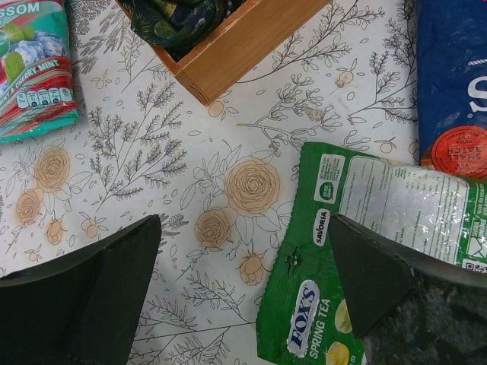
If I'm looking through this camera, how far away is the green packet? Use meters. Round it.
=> 0.15 metres
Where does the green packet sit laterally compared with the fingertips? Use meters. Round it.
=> 0.09 metres right
